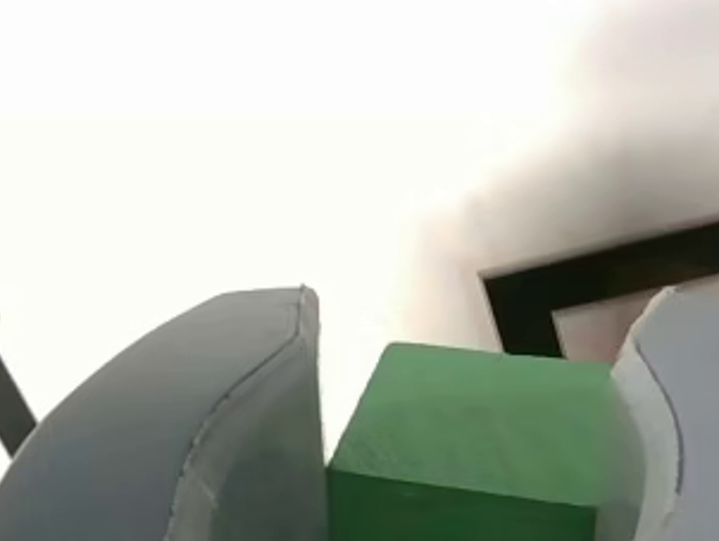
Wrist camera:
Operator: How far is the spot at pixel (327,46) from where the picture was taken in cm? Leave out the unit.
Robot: 27
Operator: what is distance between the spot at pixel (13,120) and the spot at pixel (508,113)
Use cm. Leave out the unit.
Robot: 15
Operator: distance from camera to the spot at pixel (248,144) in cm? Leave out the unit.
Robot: 28
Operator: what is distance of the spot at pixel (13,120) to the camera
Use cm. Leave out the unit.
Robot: 29
